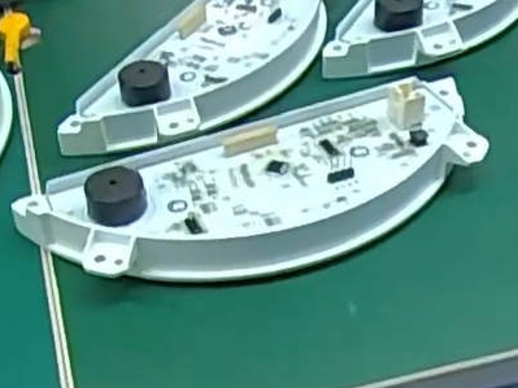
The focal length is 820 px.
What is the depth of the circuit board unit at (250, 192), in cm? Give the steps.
Opposite edges: (62, 255), (484, 137)
True size ≈ 15.9 cm
Apparent size = √((484 − 62)² + (255 − 137)²) = 438 px
Depth = focal length × true size / apparent size = 820 × 15.9 / 438 = 29.8 cm
